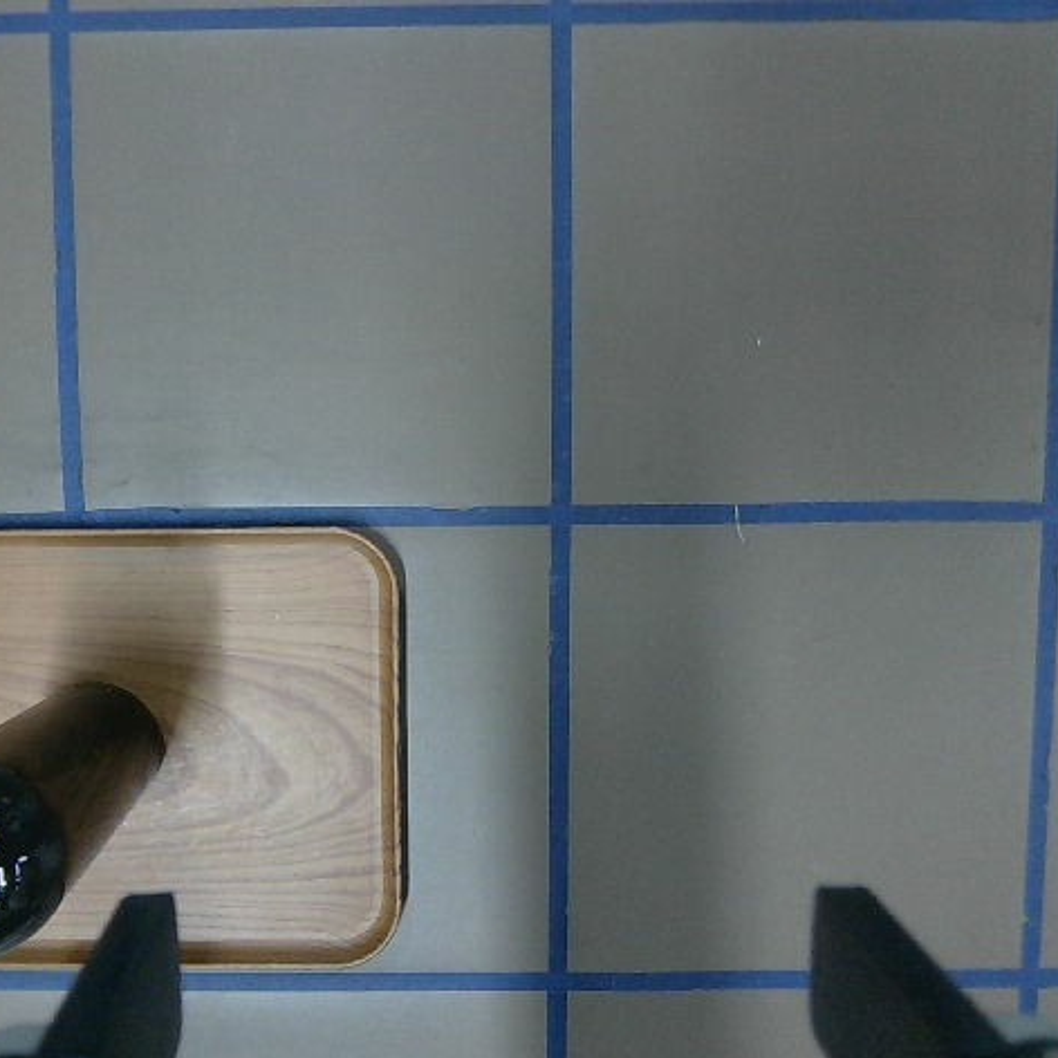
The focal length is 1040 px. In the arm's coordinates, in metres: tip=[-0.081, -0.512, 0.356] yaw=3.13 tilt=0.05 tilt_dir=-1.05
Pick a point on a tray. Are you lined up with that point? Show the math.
Tray: pixel (254, 637)
Spot straight below the gripper: (449, 607)
Offset right in the picture ~ -0.099 m
Offset up in the picture ~ -0.014 m
Picture right, in the arm's axes = (cos(yaw), sin(yaw)) = (cos(3.13), sin(3.13)) = (-1.000, 0.012)
Picture up, in the arm's axes = (-sin(yaw), cos(yaw)) = (-0.012, -1.000)
Move = offset right * picture right + offset up * picture up = -0.099 * (-1.000, 0.012) + (-0.014) * (-0.012, -1.000) = (0.099, 0.013) m
Target = tip + move = (-0.081, -0.512) + (0.099, 0.013) = (0.018, -0.499) m
Length of the move = sqrt(0.099**2 + 0.013**2) = 0.100 m
Lined up (within 0.02 m)? 0.100 >= 0.02, so no
